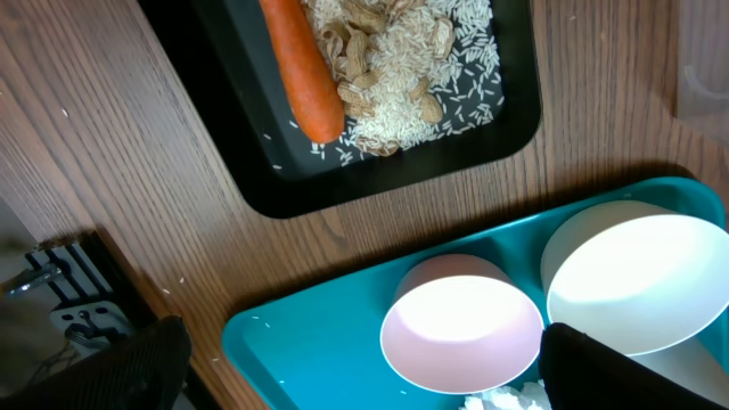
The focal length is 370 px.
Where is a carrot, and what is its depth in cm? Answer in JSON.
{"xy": [310, 85], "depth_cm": 21.6}
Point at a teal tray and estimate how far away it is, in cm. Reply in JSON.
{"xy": [302, 341], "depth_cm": 34.9}
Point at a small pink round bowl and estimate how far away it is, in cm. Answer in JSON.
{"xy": [461, 325], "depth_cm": 32.2}
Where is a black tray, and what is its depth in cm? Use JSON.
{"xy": [219, 50], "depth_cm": 23.2}
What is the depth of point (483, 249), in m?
0.290
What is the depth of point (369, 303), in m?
0.324
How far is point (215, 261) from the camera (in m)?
0.316
